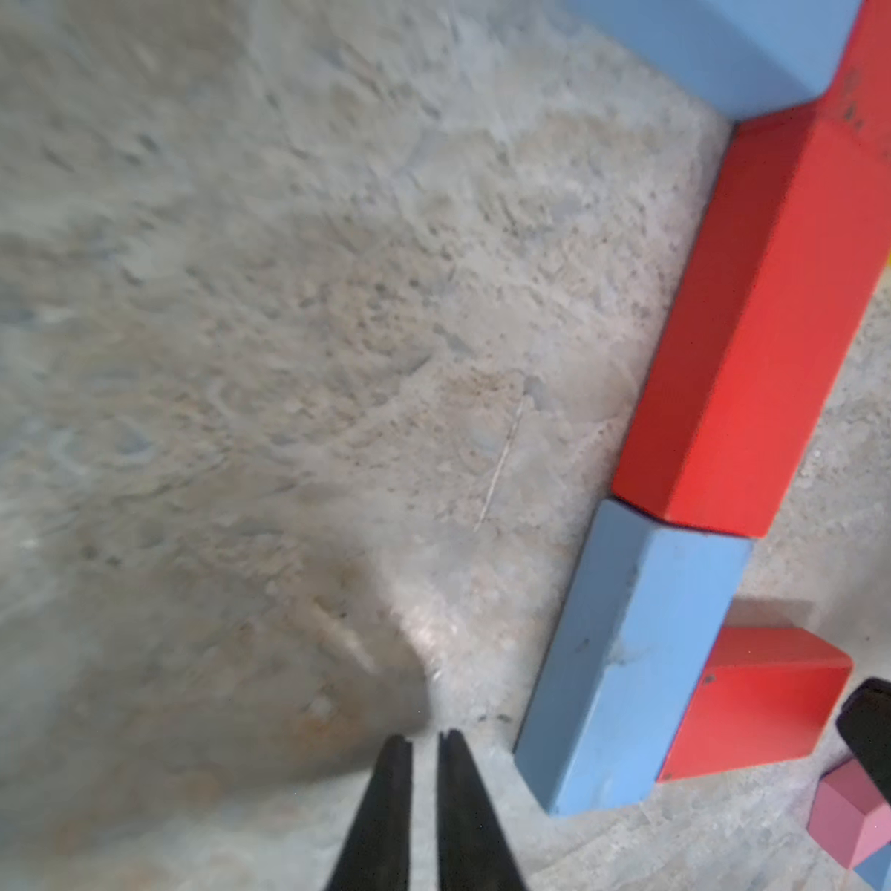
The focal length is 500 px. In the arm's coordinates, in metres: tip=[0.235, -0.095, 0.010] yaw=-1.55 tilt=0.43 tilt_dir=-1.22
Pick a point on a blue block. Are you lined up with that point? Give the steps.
Blue block: at (658, 577)
Spot straight below the gripper: (417, 725)
Offset right in the picture ~ 0.042 m
Offset up in the picture ~ 0.030 m
Picture right, in the arm's axes = (cos(yaw), sin(yaw)) = (cos(-1.55), sin(-1.55)) = (0.021, -1.000)
Picture up, in the arm's axes = (-sin(yaw), cos(yaw)) = (1.000, 0.021)
Move = offset right * picture right + offset up * picture up = 0.042 * (0.021, -1.000) + 0.030 * (1.000, 0.021) = (0.031, -0.041) m
Target = tip + move = (0.235, -0.095) + (0.031, -0.041) = (0.266, -0.136) m
Length of the move = sqrt(0.031**2 + (-0.041)**2) = 0.051 m
Lined up (within 0.02 m)? 0.051 >= 0.02, so no
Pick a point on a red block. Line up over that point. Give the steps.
Red block: at (826, 165)
Spot straight below the gripper: (417, 725)
Offset right in the picture ~ 0.060 m
Offset up in the picture ~ 0.095 m
Picture right, in the arm's axes = (cos(yaw), sin(yaw)) = (cos(-1.55), sin(-1.55)) = (0.021, -1.000)
Picture up, in the arm's axes = (-sin(yaw), cos(yaw)) = (1.000, 0.021)
Move = offset right * picture right + offset up * picture up = 0.060 * (0.021, -1.000) + 0.095 * (1.000, 0.021) = (0.096, -0.058) m
Target = tip + move = (0.235, -0.095) + (0.096, -0.058) = (0.331, -0.153) m
Length of the move = sqrt(0.096**2 + (-0.058)**2) = 0.112 m
Lined up before the move (within 0.02 m)? 0.112 >= 0.02, so no
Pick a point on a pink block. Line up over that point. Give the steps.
Pink block: at (856, 824)
Spot straight below the gripper: (417, 725)
Offset right in the picture ~ 0.161 m
Offset up in the picture ~ -0.091 m
Picture right, in the arm's axes = (cos(yaw), sin(yaw)) = (cos(-1.55), sin(-1.55)) = (0.021, -1.000)
Picture up, in the arm's axes = (-sin(yaw), cos(yaw)) = (1.000, 0.021)
Move = offset right * picture right + offset up * picture up = 0.161 * (0.021, -1.000) + (-0.091) * (1.000, 0.021) = (-0.088, -0.163) m
Target = tip + move = (0.235, -0.095) + (-0.088, -0.163) = (0.147, -0.258) m
Length of the move = sqrt((-0.088)**2 + (-0.163)**2) = 0.185 m
Lined up before the move (within 0.02 m)? 0.185 >= 0.02, so no
